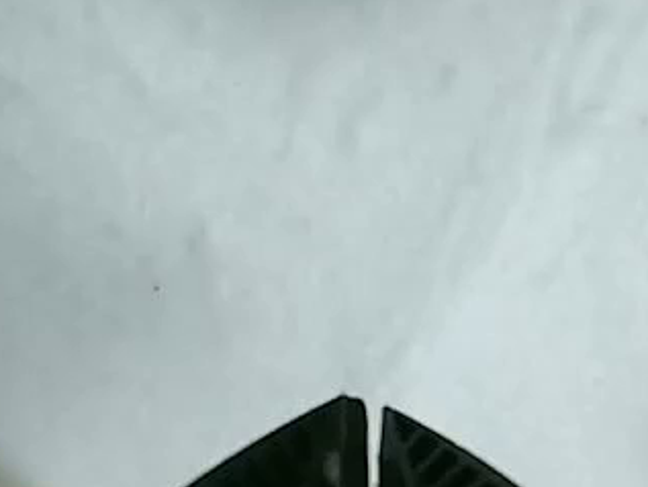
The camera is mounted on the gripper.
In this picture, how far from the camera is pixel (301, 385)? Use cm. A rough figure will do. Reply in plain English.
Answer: From the lens, pixel (301, 385) is about 21 centimetres away.
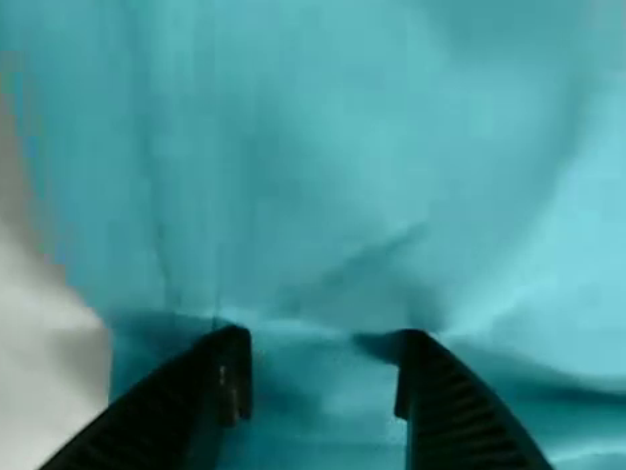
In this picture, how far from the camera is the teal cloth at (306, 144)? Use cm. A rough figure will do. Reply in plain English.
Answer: From the lens, the teal cloth at (306, 144) is about 11 centimetres away.
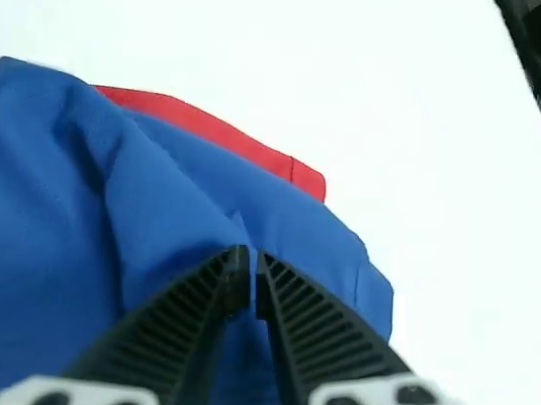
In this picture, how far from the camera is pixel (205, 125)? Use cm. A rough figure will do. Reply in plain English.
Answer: From the lens, pixel (205, 125) is about 18 centimetres away.
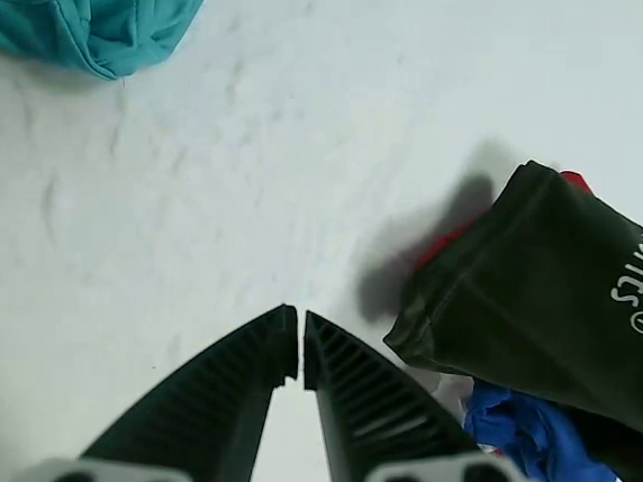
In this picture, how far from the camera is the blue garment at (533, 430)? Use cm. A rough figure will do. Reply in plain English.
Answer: From the lens, the blue garment at (533, 430) is about 25 centimetres away.
